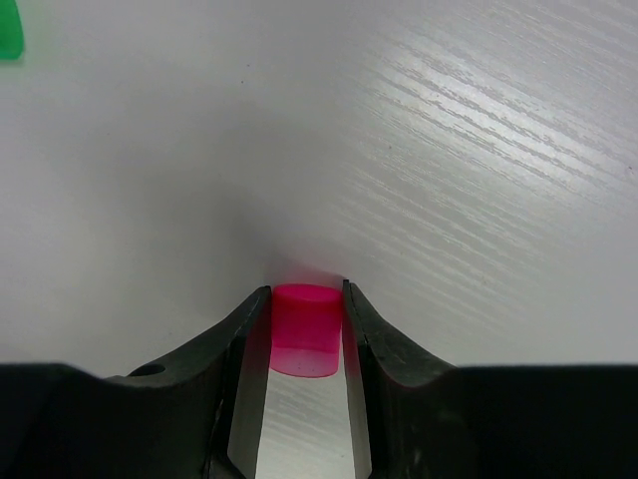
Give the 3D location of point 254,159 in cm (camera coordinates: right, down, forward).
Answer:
(-2.3, -2.9, 13.8)

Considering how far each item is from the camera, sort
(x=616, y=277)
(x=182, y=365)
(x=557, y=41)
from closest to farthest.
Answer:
(x=182, y=365)
(x=557, y=41)
(x=616, y=277)

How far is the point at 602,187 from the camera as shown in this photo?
13.6 cm

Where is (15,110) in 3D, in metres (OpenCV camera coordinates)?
(-0.107, -0.046, 0.136)

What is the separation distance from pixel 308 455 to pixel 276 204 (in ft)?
0.365

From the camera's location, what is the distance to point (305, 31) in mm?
126

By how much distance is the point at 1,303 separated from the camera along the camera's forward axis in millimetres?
157

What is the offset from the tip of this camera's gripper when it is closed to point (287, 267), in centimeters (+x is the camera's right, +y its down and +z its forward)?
(-0.7, -1.0, -0.1)

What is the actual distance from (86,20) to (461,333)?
0.565ft

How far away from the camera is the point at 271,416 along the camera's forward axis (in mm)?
166

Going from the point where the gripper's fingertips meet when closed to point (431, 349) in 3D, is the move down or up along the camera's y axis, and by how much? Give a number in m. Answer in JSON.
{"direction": "down", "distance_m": 0.023}

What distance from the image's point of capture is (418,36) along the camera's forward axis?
0.125 metres

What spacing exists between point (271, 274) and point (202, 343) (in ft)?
0.199

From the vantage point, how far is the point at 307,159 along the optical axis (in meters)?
0.137

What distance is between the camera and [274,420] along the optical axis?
0.547 feet

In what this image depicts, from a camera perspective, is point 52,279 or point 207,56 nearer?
point 207,56

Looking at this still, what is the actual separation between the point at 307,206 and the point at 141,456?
10.5cm

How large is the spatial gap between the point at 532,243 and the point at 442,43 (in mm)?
77

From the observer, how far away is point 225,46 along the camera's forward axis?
0.128 metres

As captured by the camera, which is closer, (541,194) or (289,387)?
(541,194)

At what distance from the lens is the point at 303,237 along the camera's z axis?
0.145m

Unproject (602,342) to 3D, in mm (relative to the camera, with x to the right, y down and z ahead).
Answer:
(110, 39, 152)

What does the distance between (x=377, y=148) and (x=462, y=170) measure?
3.0cm

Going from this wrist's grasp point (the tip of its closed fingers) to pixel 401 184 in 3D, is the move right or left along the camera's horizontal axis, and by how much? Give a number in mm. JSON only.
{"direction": "right", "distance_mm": 33}

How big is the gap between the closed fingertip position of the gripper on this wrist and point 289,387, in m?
0.043

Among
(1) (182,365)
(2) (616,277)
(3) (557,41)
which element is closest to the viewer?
(1) (182,365)
